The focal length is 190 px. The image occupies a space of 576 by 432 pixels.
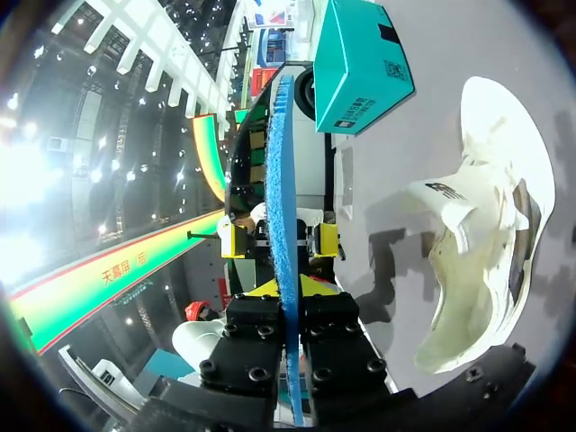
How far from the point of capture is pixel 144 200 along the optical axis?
14.034ft

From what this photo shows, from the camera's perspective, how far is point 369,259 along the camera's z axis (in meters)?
0.513

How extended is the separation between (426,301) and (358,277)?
35.9 centimetres

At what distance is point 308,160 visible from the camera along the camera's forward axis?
2.536 meters

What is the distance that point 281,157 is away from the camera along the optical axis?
70 millimetres

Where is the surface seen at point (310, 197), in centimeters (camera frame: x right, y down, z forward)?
(25.4, -13.0, 258.0)

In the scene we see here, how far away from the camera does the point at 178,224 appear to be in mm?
5676

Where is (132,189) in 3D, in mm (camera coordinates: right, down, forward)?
(-4326, -479, 3831)

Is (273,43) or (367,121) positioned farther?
(273,43)

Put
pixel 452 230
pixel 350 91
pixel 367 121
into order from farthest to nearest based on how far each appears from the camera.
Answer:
pixel 367 121 → pixel 350 91 → pixel 452 230

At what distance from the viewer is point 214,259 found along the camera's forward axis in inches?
238.19

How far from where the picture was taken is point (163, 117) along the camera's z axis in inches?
177.22

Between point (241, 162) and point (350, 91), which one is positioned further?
point (241, 162)

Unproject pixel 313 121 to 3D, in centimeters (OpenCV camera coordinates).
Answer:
(30.4, -120.7, 251.0)

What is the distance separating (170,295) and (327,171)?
6083 millimetres

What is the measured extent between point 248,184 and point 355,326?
2.811 metres

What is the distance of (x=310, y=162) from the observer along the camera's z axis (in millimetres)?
2540

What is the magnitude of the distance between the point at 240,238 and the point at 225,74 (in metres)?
8.099

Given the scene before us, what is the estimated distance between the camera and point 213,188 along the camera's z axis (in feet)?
20.092

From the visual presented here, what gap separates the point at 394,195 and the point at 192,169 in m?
6.976

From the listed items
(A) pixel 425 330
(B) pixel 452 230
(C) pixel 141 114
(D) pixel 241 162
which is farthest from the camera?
(C) pixel 141 114

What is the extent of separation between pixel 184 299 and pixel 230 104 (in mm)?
7292

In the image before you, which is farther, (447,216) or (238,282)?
(238,282)
